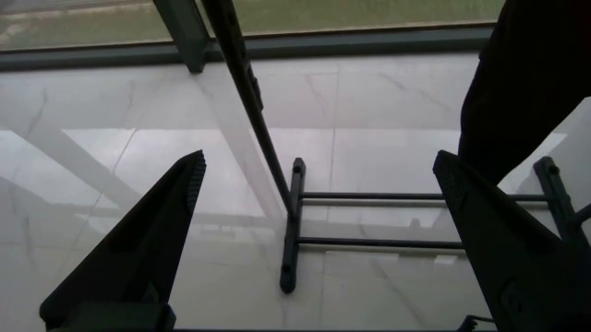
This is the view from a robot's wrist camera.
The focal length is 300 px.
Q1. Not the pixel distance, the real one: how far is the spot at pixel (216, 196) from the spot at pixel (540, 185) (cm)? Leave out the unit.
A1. 94.3

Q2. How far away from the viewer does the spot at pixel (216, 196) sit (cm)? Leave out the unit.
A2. 95.4

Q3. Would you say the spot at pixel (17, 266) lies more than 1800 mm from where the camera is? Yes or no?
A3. No.

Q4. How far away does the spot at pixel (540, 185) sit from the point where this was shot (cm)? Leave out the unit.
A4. 84.0

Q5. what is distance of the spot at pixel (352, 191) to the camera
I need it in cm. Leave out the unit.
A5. 91.2

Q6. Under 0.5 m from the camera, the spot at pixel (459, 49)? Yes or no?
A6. No.

